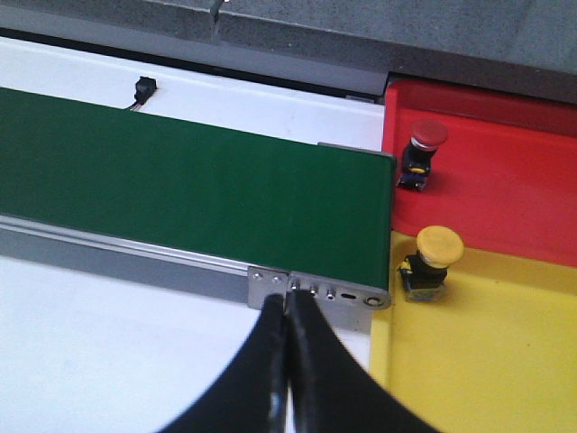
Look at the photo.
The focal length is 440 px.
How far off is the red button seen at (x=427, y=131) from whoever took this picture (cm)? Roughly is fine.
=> Approx. 45 centimeters.
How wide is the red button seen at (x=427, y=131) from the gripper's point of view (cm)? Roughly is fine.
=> Approx. 4 centimeters.
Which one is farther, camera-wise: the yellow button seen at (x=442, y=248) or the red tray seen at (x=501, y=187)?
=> The red tray.
